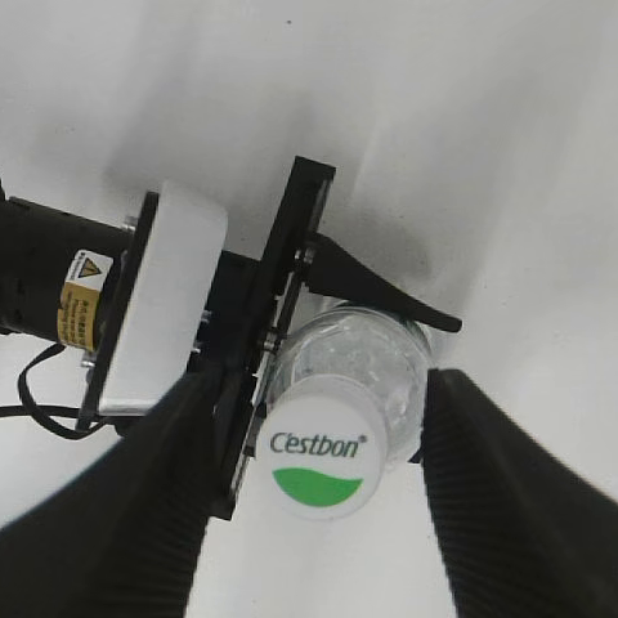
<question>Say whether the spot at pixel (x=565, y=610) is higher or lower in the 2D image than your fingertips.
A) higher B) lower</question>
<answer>B</answer>
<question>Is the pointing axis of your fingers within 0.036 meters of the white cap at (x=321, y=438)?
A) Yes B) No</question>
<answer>A</answer>
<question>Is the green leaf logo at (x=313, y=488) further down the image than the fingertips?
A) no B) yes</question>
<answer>B</answer>
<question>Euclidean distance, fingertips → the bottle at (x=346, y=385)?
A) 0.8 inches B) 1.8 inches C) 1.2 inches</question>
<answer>C</answer>
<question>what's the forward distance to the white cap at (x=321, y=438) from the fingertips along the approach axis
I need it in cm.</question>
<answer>1.8 centimeters.</answer>
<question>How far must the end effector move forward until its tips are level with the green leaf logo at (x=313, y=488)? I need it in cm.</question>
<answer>1.4 centimeters.</answer>
